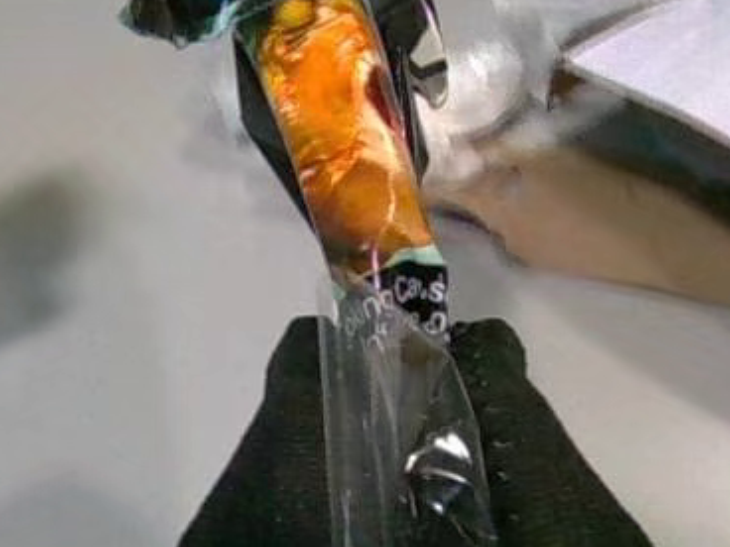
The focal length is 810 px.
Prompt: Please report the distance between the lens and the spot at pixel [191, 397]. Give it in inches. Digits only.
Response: 8.3

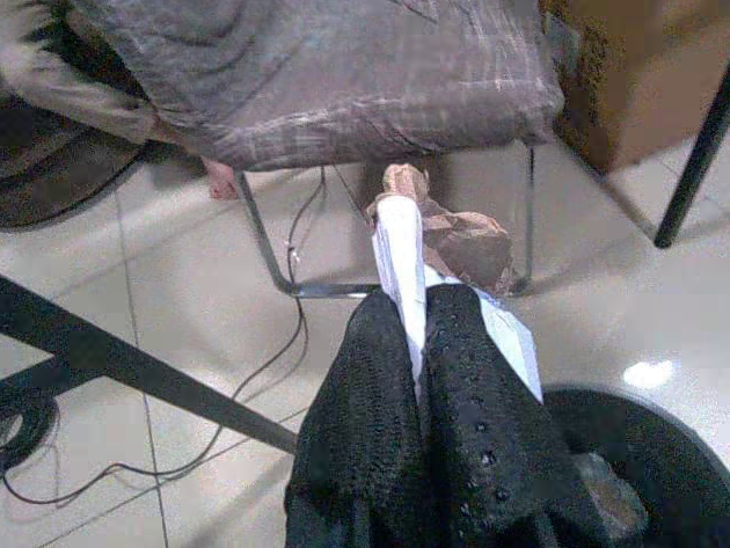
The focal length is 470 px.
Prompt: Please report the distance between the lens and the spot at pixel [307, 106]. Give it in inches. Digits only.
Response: 22.2

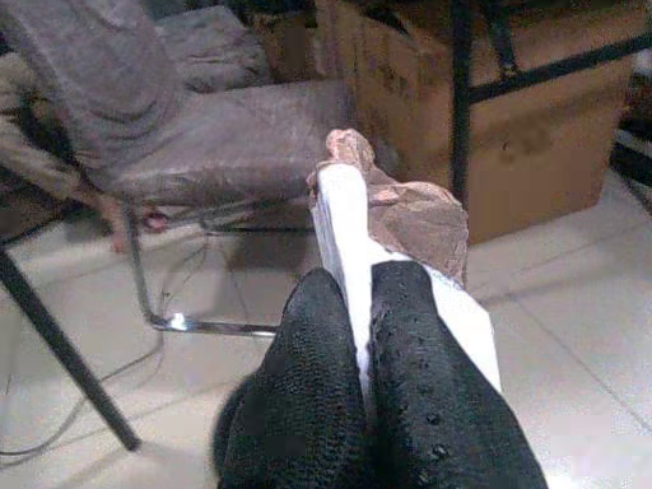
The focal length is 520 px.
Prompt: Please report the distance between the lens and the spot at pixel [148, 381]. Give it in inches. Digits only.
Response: 42.0

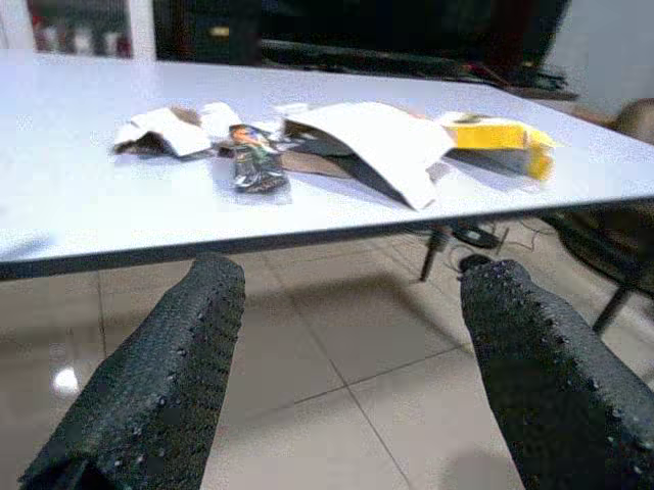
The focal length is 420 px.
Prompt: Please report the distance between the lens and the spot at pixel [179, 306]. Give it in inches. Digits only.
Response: 3.0

